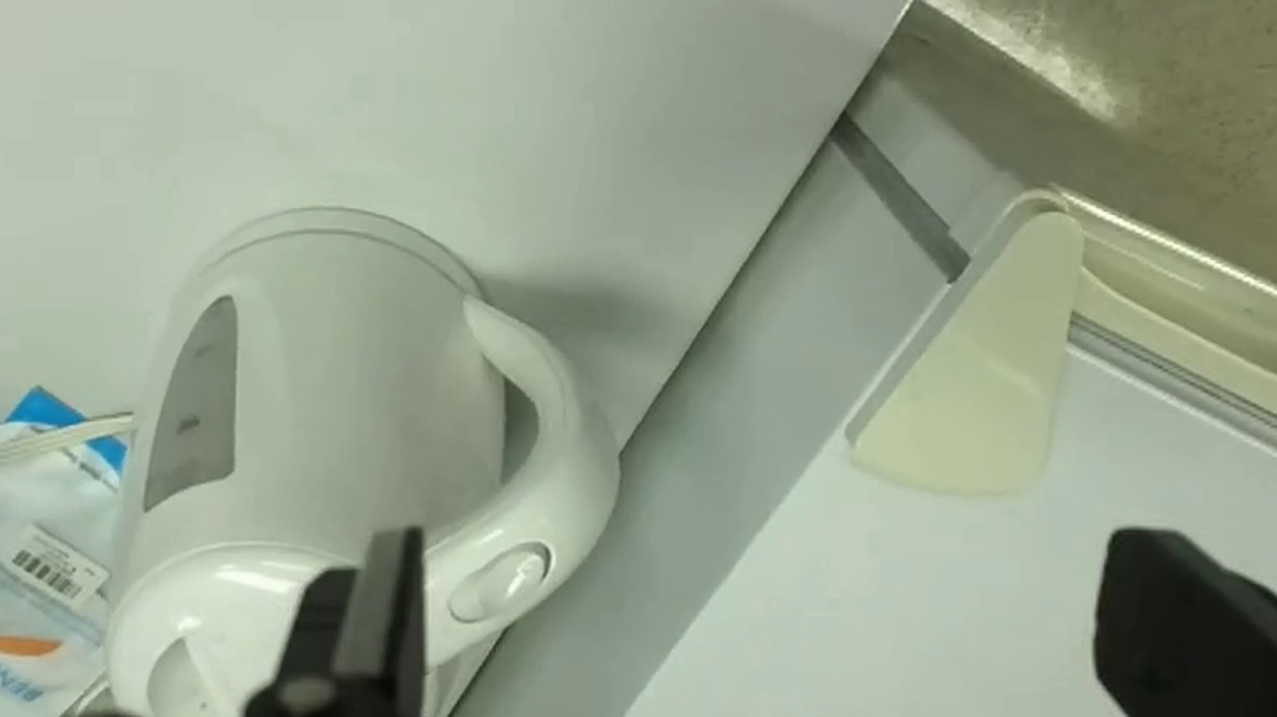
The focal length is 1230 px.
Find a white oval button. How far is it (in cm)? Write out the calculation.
Position in the image: (499, 585)
Edge pixels: (454, 616), (548, 553)
Size in pixels = √((548 − 454)² + (616 − 553)²) = 113 px
Physical size ≈ 3.6 cm
Distance from the camera = focal length × physical size / size in pixels = 1230 × 3.6 / 113 = 39.2 cm
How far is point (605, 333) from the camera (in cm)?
59.2
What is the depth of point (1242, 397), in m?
0.45
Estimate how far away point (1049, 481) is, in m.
0.46
